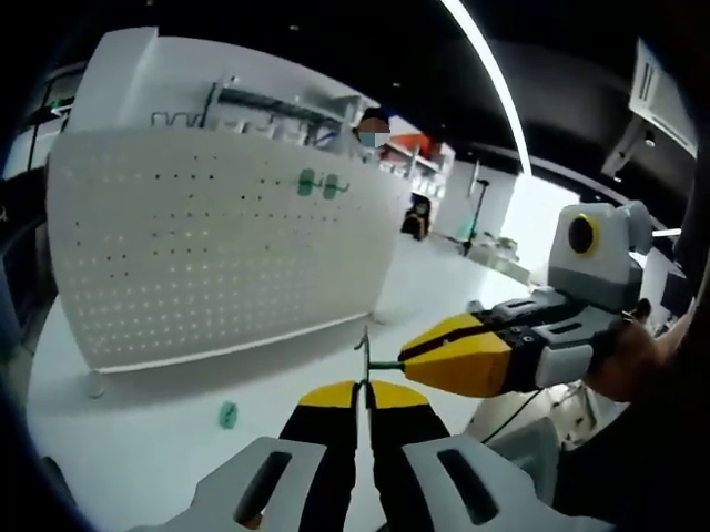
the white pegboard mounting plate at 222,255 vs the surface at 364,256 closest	The white pegboard mounting plate at 222,255.
